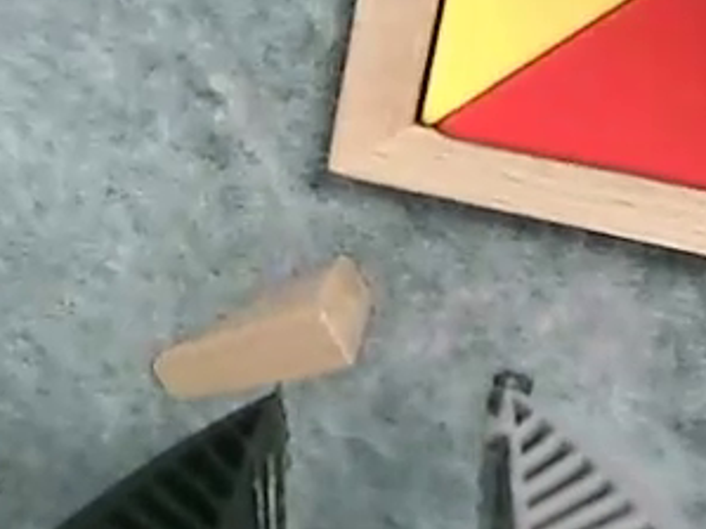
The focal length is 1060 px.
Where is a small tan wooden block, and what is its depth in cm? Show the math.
Position in the image: (267, 336)
Endpoints: (250, 305), (284, 380)
Apparent span = √((284 − 250)² + (380 − 305)²) = 82 px
Actual span ≈ 1.2 cm
Depth = focal length × actual span / apparent span = 1060 × 1.2 / 82 = 15.5 cm
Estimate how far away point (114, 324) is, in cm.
16.9
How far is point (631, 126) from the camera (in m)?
0.14
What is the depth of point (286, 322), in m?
0.15
